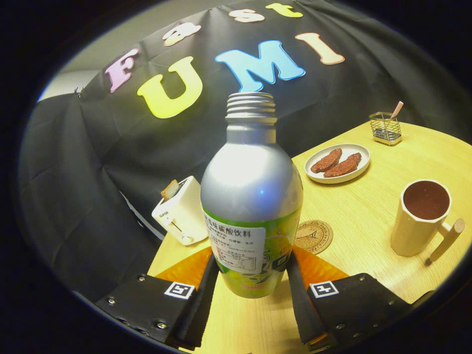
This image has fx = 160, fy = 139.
Prompt: Which side of the wooden disc do I nudge, left or right, so it ends up farther from the middle of the image?
Options: right | left
Response: left

Prompt: For a grab at the centre of this view, which way would the grab be too far relative to the wooden disc, left or right?
Options: left | right
Response: left

Prompt: A list sorted from nearest to farthest from the camera puts the wooden disc before the bottle at pixel (x=251, y=188). Is that order correct or wrong?
Options: correct | wrong
Response: wrong

